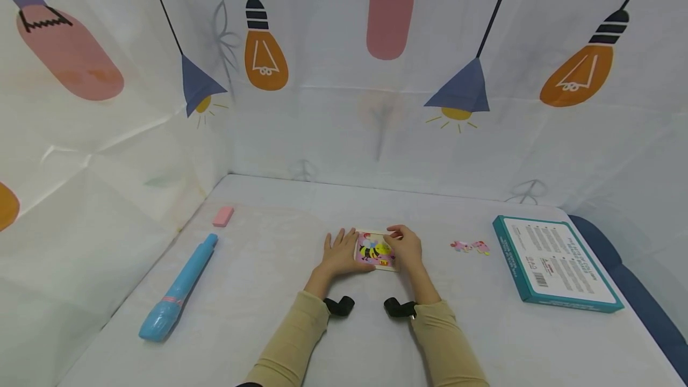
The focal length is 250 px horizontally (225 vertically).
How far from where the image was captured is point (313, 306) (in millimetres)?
422

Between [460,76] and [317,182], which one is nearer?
[460,76]

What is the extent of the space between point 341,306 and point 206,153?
0.524 m

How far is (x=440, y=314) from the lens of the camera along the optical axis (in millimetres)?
401

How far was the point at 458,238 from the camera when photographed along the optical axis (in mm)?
609

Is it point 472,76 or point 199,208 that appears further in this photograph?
point 199,208

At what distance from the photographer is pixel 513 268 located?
53.5 cm

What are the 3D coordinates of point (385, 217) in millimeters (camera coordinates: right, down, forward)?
(109, 68, 656)

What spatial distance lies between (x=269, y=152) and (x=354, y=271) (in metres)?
0.418

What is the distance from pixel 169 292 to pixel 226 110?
1.582 feet

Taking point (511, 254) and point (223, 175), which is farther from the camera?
point (223, 175)

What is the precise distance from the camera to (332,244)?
0.573 metres

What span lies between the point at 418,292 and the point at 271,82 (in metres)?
0.560

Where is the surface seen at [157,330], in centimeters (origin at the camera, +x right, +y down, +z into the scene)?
(-31.3, 25.3, 41.3)

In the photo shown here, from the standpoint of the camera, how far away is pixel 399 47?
459mm

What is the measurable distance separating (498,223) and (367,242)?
1.108ft

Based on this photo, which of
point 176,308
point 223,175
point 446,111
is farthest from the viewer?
point 223,175

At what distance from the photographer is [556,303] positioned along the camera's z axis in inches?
19.00

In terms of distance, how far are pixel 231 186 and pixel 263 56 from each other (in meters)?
0.406

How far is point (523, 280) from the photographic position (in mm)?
507

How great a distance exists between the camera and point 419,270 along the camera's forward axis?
1.540ft

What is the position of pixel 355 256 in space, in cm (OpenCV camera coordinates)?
(2.6, 15.6, 55.7)

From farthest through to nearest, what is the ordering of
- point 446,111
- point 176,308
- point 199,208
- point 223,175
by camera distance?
point 223,175
point 199,208
point 446,111
point 176,308
